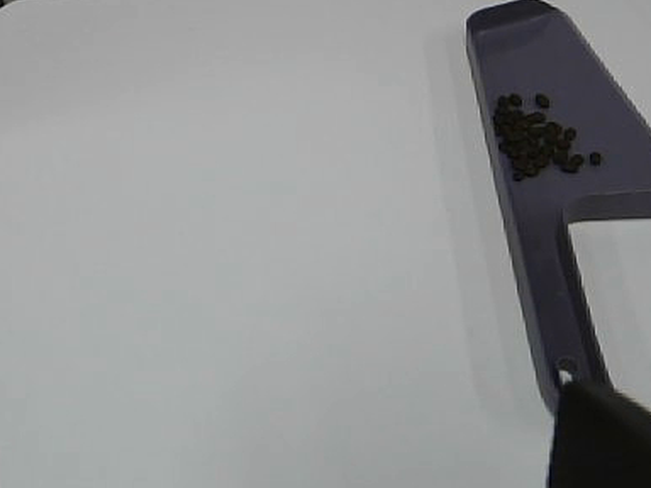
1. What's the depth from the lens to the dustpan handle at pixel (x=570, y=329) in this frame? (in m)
Roughly 0.430 meters
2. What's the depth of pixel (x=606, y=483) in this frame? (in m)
Roughly 0.108 meters
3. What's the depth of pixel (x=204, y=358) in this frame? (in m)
Roughly 0.426 meters
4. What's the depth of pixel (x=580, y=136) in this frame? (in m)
Roughly 0.525 meters
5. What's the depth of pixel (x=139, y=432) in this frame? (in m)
Roughly 0.399 meters
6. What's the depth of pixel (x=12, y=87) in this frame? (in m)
Roughly 0.573 meters
